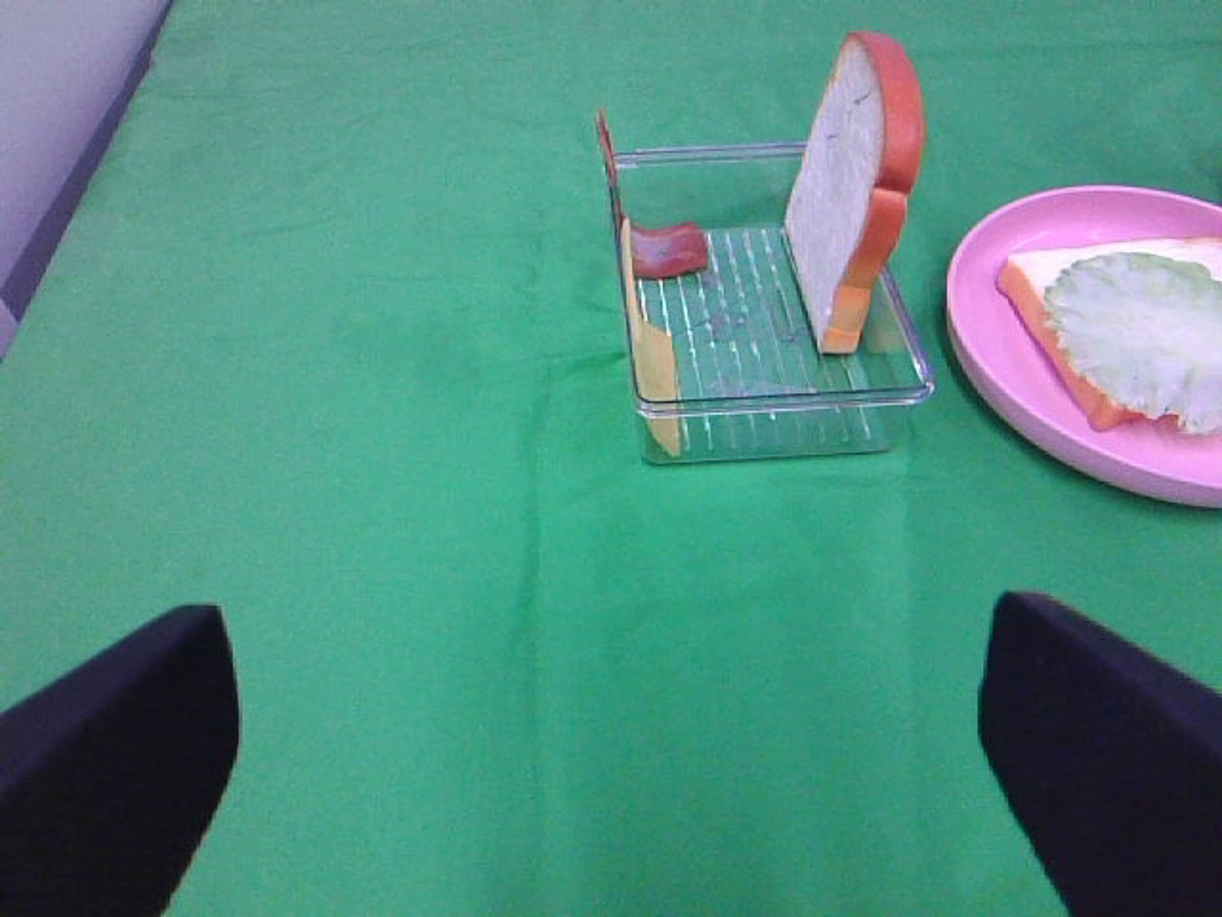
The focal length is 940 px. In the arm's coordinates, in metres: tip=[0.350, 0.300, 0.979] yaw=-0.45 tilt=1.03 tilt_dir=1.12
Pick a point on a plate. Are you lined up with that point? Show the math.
Plate: pixel (1142, 457)
Spot straight below the gripper: below the image
Gap right in the image ≈ 0.253 m
Gap up in the image ≈ 0.205 m
Image right, in the arm's axes = (cos(yaw), sin(yaw)) = (cos(-0.45), sin(-0.45)) = (0.900, -0.435)
Image up, in the arm's axes = (-sin(yaw), cos(yaw)) = (0.435, 0.900)
Move = gap right × image right + gap up × image up = 0.253 × (0.900, -0.435) + 0.205 × (0.435, 0.900) = (0.317, 0.074) m
New position = tip + move = (0.350, 0.300) + (0.317, 0.074) = (0.667, 0.374) m
Length of the move = √(0.317² + 0.074²) = 0.326 m
Lined up (within 0.02 m)? 0.326 ≥ 0.02, so no
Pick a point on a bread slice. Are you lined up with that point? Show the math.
Bread slice: pixel (846, 211)
Spot straight below the gripper: below the image
Gap right in the image ≈ 0.118 m
Gap up in the image ≈ 0.301 m
Image right, in the arm's axes = (cos(yaw), sin(yaw)) = (cos(-0.45), sin(-0.45)) = (0.900, -0.435)
Image up, in the arm's axes = (-sin(yaw), cos(yaw)) = (0.435, 0.900)
Move = gap right × image right + gap up × image up = 0.118 × (0.900, -0.435) + 0.301 × (0.435, 0.900) = (0.237, 0.220) m
New position = tip + move = (0.350, 0.300) + (0.237, 0.220) = (0.587, 0.520) m
Length of the move = √(0.237² + 0.220²) = 0.323 m
Lined up (within 0.02 m)? 0.323 ≥ 0.02, so no
